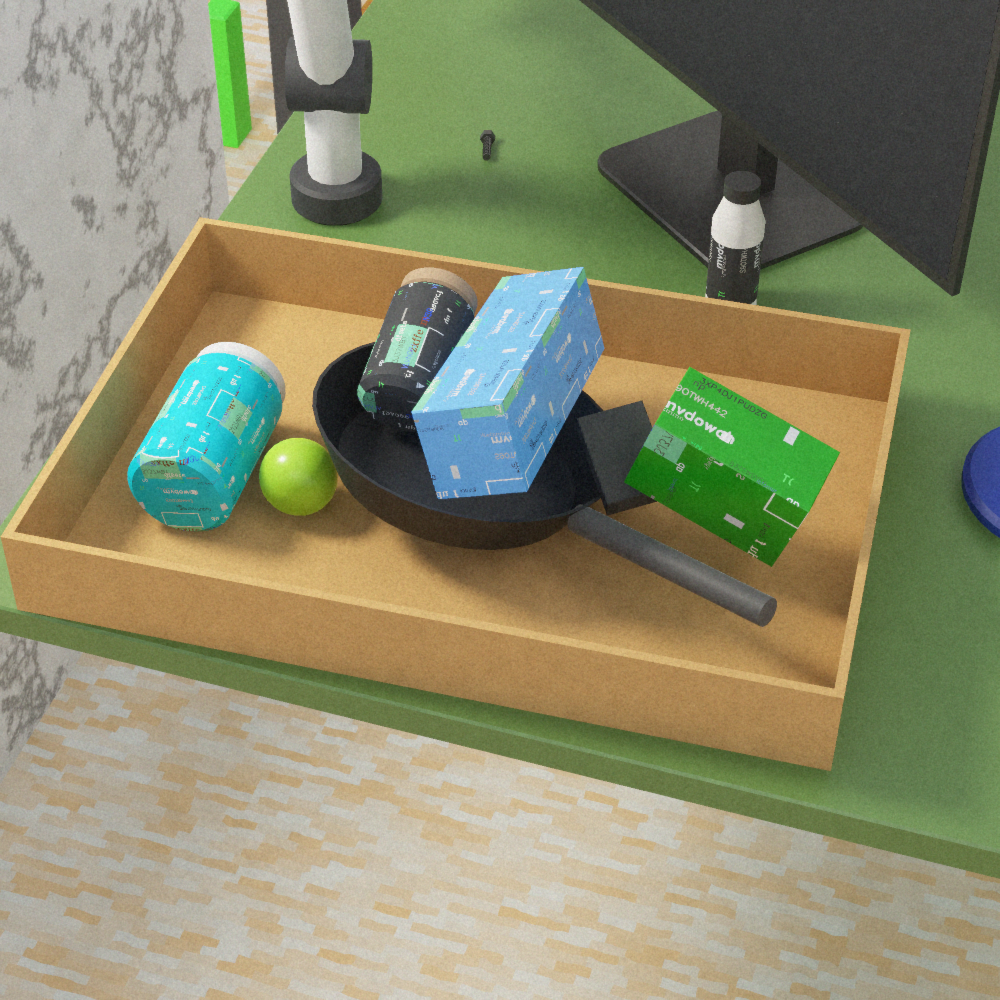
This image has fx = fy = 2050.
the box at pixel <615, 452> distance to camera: 152 cm.
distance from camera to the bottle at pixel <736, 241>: 170 cm.
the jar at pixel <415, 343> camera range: 155 cm.
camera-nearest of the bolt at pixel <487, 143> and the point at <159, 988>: The bolt at pixel <487, 143>.
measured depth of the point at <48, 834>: 241 cm.
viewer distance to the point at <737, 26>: 177 cm.
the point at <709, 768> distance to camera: 140 cm.
